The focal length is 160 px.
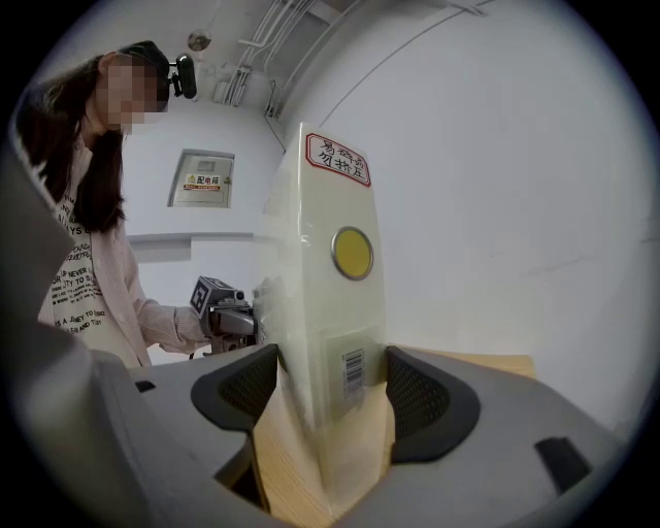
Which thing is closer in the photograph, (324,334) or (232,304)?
(324,334)

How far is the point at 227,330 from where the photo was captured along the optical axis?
21.0 cm

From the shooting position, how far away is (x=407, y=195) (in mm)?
501

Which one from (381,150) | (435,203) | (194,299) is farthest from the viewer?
(381,150)

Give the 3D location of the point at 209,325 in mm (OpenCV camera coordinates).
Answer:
(-222, 109, 233)

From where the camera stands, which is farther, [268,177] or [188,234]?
[268,177]

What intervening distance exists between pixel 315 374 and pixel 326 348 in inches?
0.53

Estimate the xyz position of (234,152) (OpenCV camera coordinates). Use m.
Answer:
(-0.796, -0.938, 0.992)

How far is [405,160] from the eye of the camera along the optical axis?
1.585ft

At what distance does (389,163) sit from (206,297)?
72.0 centimetres

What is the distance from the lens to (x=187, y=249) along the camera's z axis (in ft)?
2.70

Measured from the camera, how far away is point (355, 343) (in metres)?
0.07

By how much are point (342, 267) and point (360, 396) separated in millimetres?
70

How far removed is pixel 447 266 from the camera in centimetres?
42.2

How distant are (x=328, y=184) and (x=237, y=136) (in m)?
1.66

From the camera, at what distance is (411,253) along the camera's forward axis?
1.681 feet

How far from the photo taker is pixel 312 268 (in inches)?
2.62

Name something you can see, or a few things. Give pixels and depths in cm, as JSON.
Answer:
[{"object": "folder", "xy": [330, 309], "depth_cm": 6.8}]
